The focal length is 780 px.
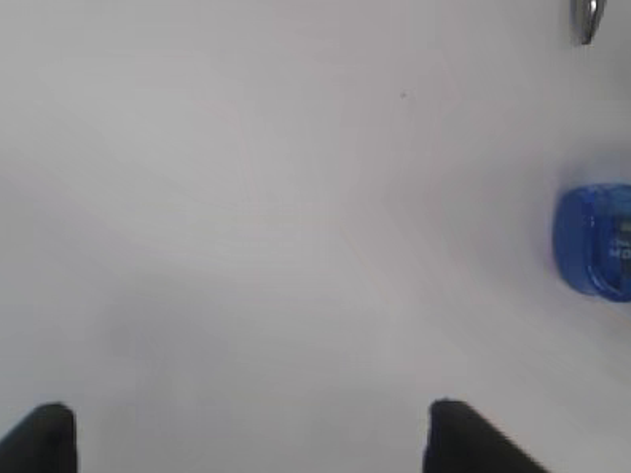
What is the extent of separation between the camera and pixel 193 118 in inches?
9.72

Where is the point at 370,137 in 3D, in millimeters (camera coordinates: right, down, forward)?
(18, -33, 266)

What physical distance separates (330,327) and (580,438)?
10.9 cm

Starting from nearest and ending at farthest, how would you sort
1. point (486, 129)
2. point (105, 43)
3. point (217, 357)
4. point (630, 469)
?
point (105, 43)
point (217, 357)
point (486, 129)
point (630, 469)

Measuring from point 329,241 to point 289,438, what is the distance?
0.228 ft

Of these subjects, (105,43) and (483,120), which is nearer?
(105,43)

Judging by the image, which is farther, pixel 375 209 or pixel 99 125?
pixel 375 209

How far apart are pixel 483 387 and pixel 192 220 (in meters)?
0.123

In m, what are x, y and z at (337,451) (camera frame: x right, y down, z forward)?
(0.007, 0.075, 0.275)

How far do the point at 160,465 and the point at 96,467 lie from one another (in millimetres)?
21

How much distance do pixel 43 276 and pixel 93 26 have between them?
0.078 meters

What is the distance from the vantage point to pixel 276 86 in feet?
0.833

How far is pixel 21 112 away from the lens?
23.1cm

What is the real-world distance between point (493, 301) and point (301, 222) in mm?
77

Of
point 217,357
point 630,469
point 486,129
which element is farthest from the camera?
point 630,469

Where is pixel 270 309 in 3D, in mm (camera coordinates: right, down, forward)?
(-15, 25, 262)

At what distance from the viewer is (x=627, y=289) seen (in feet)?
0.917

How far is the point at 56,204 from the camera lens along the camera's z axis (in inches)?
9.32

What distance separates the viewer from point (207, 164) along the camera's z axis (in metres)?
0.250

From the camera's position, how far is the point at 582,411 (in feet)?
0.997

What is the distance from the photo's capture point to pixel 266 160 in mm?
256

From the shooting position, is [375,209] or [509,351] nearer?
[375,209]

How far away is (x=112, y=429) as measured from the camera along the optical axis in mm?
250
